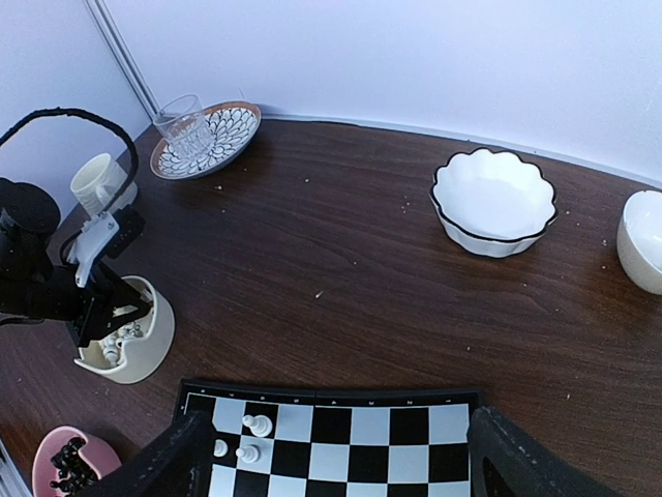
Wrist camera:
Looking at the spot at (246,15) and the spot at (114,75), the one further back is the spot at (114,75).
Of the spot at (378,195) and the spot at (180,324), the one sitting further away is the spot at (378,195).
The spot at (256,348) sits 33.8 centimeters from the camera.
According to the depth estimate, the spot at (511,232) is 35.0 centimeters from the camera.
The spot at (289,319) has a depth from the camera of 35.0 centimeters.
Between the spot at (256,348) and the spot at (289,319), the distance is 4.5 centimeters.
